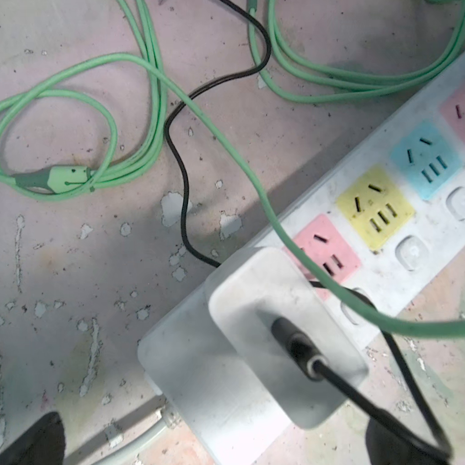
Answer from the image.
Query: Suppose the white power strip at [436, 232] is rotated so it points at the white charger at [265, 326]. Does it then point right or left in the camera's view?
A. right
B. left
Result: B.
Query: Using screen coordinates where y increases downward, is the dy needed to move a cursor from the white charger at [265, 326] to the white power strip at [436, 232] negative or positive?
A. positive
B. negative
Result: B.
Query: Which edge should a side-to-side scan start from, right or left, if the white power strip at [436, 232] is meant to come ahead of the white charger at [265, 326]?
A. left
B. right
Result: B.
